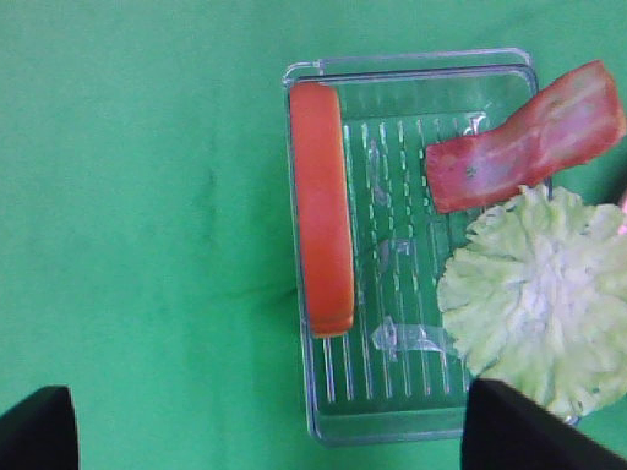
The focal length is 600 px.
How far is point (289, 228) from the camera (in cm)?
35.5
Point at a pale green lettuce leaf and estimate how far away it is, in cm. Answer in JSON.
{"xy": [546, 295], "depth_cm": 31.1}
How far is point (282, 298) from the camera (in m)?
0.35
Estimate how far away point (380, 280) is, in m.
0.35
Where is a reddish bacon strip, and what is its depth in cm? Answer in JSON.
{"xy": [527, 137], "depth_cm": 32.1}
